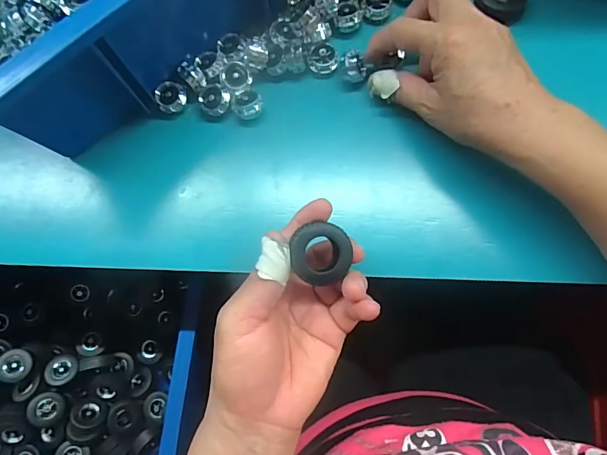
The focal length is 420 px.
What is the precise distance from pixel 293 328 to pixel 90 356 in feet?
1.134

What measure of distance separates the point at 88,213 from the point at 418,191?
25.8 centimetres

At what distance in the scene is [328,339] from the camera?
0.260 metres

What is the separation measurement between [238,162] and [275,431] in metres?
0.199

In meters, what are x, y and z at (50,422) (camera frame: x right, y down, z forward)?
(-0.284, 0.218, 0.467)

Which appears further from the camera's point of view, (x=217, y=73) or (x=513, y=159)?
(x=217, y=73)

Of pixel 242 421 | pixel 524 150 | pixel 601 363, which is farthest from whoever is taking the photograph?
pixel 601 363

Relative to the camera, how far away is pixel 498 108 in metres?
0.260

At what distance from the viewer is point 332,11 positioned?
13.55 inches

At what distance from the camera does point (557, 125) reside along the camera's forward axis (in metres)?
0.254

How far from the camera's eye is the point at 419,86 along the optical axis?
0.977 ft

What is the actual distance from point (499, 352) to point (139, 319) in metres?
0.425

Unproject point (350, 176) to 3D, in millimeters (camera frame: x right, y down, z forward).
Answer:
(37, -41, 328)

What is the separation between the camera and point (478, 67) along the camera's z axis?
26.1cm

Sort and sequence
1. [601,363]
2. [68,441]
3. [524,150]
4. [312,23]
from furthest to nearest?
[601,363] → [68,441] → [312,23] → [524,150]

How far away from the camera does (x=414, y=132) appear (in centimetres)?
32.6

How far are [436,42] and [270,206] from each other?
0.530 feet

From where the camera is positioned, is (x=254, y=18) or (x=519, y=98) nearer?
(x=519, y=98)

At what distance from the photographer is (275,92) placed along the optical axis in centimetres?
34.4

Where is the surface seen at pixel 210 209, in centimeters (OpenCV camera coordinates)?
(-7.3, -1.4, 32.7)

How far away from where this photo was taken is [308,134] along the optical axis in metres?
0.337

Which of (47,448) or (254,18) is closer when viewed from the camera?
(254,18)

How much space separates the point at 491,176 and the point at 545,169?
59 millimetres
